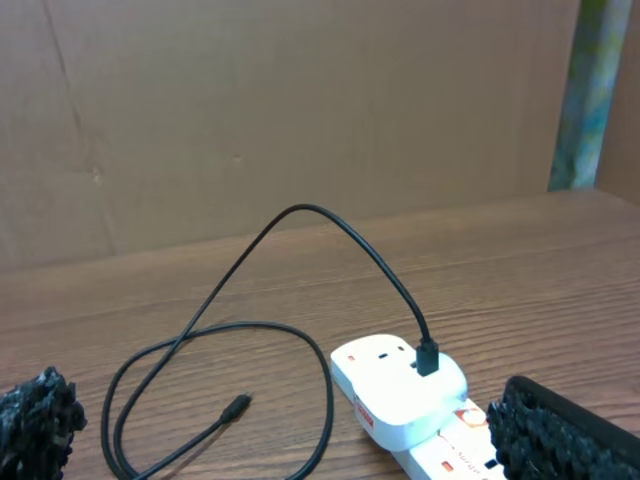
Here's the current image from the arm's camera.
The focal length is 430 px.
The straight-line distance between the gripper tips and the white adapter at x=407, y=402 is 0.187 m.
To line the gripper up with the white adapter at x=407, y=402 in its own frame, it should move 0.068 m right and 0.124 m down.
